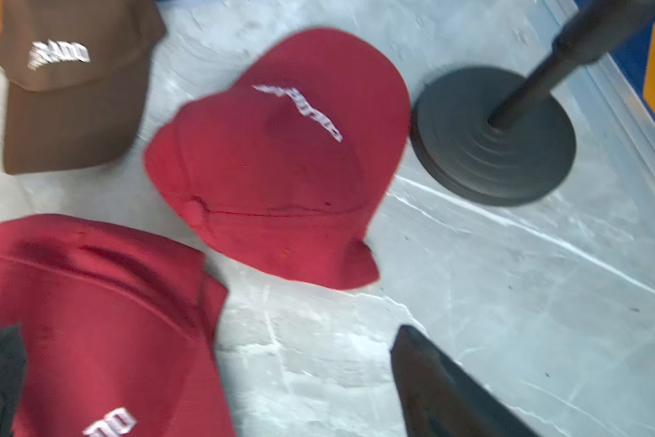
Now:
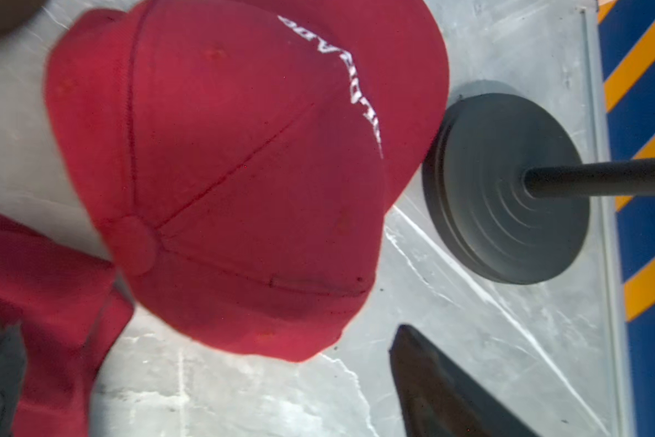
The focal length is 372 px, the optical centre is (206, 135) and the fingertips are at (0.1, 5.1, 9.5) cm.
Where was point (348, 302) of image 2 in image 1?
[325, 218]
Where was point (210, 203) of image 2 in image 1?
[225, 182]
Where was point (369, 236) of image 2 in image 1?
[329, 179]
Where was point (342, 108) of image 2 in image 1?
[290, 118]
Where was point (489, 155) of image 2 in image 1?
[454, 115]
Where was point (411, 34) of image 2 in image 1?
[355, 60]
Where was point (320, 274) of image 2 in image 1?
[296, 203]
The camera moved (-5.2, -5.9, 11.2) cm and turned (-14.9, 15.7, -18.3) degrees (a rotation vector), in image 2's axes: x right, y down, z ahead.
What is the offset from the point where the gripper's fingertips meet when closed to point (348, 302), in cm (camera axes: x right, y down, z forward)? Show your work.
Match in image 1: (325, 218)
Lens distortion: small
With the camera's turn undone = (325, 218) rotated by (14.9, -15.7, 18.3) degrees = (204, 135)
Disparity in y = 135 - 302 = -167 px
Pixels from centre = 135 - 135 = 0 px
Depth = (focal length * move down - pixels from centre * move ahead) / disparity = (372 * (-5.9) - 0 * 11.2) / (-167) = (-2194.8 - 0) / (-167) = -2194.8 / (-167) = 13.1 cm
Right of the camera: about 5.0 cm
Down from the camera: about 5.5 cm
Offset = (right, down, depth) - fingertips = (5.0, 5.5, 13.1) - (0.1, 5.1, 9.5) = (4.9, 0.4, 3.6) cm
Would the fingertips close on that exact spot? no
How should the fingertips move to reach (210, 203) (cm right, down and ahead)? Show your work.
Match in image 1: (225, 182)
Lens distortion: small
With the camera's turn undone = (225, 182) rotated by (14.9, -15.7, 18.3) degrees = (122, 73)
Disparity in y = 73 - 203 = -130 px
Pixels from centre = 73 - 135 = -62 px
Depth = (focal length * move down - pixels from centre * move ahead) / disparity = (372 * (-5.9) - (-62) * 11.2) / (-130) = (-2194.8 - (-694.4)) / (-130) = -1500.4 / (-130) = 11.5 cm
Right of the camera = (x - centre x) * depth / focal length = (210 - 206) * 11.5 / 372 = 0.1 cm
Down from the camera = (y - centre y) * depth / focal length = (203 - 135) * 11.5 / 372 = 2.1 cm
Offset = (right, down, depth) - fingertips = (0.1, 2.1, 11.5) - (0.1, 5.1, 9.5) = (0.0, -3.0, 2.0) cm
Would the fingertips close on that exact spot? no
